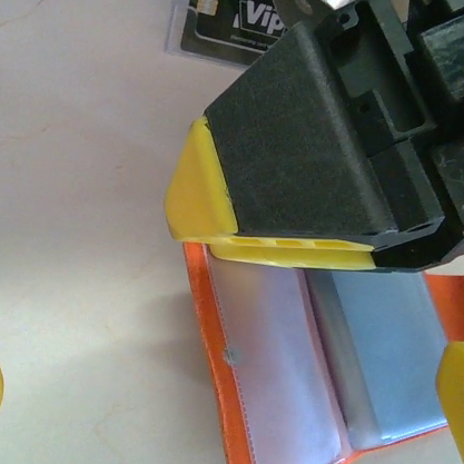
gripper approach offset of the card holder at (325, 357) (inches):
3.3
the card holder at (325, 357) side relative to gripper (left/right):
right
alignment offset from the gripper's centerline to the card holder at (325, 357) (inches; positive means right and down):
[2.0, 3.2]
